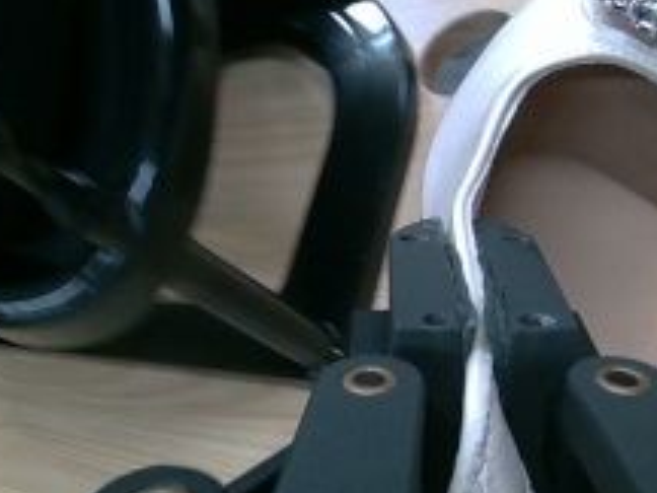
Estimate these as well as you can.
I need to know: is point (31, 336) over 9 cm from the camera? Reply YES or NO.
YES
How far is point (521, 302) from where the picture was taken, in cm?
From the viewpoint of this photo, point (521, 302) is 8.3 cm away.
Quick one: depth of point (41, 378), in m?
The estimated depth of point (41, 378) from the camera is 0.353 m.
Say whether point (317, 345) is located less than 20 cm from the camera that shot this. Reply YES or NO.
NO
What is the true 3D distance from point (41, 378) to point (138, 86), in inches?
As the crow flies, point (41, 378) to point (138, 86) is 8.8 in.
